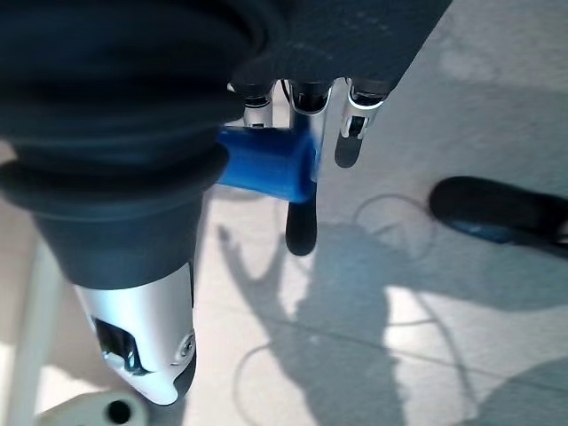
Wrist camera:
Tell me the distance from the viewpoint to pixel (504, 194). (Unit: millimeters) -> That's 359 mm.
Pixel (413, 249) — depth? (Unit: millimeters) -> Roughly 393 mm.
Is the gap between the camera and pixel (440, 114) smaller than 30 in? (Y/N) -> Y
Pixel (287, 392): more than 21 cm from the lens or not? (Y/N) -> Y
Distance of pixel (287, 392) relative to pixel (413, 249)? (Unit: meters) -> They're about 0.288 m apart.
